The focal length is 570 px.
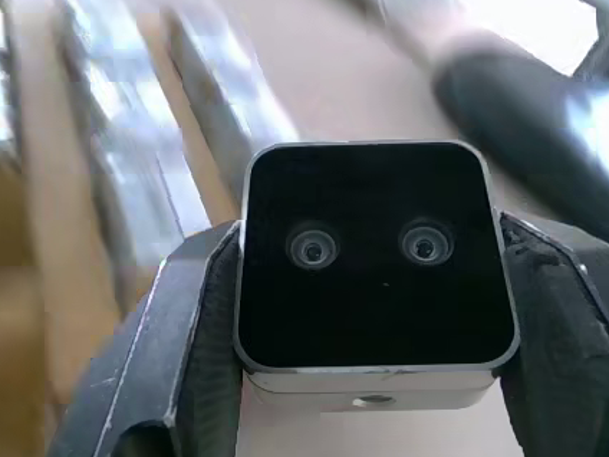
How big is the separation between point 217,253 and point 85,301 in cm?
6.4

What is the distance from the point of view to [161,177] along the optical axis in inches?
6.09

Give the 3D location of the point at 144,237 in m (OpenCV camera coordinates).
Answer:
(-0.039, 0.002, 0.138)

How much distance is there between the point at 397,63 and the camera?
0.37m

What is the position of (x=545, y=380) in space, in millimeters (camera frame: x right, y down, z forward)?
(30, 19, 71)

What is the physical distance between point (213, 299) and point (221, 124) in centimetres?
12.5

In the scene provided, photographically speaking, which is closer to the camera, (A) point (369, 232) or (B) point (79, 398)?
(B) point (79, 398)

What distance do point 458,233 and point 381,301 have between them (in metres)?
0.02

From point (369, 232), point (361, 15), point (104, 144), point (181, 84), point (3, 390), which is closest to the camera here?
point (369, 232)

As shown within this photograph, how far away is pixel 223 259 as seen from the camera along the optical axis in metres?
0.08

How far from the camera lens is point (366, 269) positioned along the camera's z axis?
86 mm

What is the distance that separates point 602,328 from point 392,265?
3.1cm

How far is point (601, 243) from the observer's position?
7.6 centimetres

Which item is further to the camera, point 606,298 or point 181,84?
point 181,84

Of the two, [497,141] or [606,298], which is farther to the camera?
[497,141]

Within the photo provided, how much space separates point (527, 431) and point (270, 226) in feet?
0.15

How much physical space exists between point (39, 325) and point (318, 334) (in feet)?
0.24

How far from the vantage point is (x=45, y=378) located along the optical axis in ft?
0.41

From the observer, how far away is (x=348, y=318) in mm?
82

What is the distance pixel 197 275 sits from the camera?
7.7 centimetres

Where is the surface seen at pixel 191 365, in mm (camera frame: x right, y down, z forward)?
(-12, 15, 63)

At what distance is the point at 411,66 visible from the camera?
37.5cm

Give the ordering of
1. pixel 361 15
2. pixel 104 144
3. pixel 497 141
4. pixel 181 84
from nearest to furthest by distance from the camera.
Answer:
pixel 104 144
pixel 181 84
pixel 497 141
pixel 361 15
